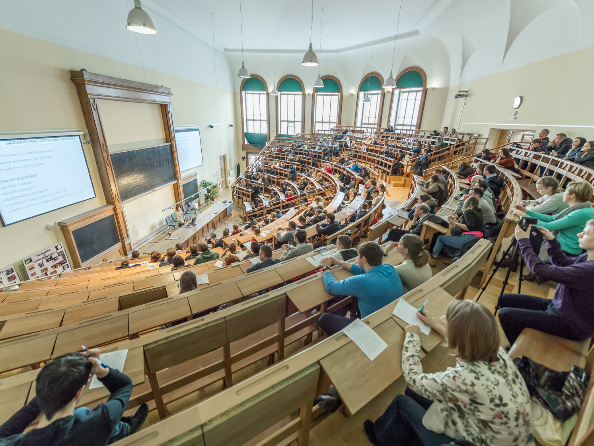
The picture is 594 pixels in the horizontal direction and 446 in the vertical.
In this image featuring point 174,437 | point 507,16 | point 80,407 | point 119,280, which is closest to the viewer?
point 174,437

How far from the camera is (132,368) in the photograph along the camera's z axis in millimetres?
1439

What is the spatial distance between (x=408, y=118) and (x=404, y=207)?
1263 cm

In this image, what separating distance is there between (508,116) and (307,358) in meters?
10.5

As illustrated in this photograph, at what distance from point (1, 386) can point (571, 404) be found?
284cm

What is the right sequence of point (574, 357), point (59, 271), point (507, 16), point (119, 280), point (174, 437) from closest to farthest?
point (174, 437), point (574, 357), point (119, 280), point (59, 271), point (507, 16)

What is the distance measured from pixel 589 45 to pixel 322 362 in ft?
28.6

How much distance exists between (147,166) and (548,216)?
35.0 feet

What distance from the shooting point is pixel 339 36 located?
1277cm

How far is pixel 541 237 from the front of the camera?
2761mm

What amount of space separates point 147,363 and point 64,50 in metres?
8.30

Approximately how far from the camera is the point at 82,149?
6824 millimetres

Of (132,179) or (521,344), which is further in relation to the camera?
(132,179)

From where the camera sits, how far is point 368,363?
4.42ft

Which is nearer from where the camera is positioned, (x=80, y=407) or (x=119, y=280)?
(x=80, y=407)

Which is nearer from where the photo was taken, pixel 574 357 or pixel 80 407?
pixel 80 407

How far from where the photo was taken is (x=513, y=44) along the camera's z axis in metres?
8.08

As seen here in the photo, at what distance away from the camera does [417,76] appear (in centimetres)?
1417

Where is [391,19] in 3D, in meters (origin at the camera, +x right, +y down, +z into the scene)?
(3.88, -8.33, 10.48)

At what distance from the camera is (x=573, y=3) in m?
5.78

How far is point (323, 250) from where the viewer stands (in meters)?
3.01

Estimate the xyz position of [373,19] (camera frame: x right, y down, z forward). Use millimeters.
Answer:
(3172, -8357, 10527)

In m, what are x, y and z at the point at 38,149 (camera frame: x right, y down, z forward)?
(-5.70, -1.62, 5.78)
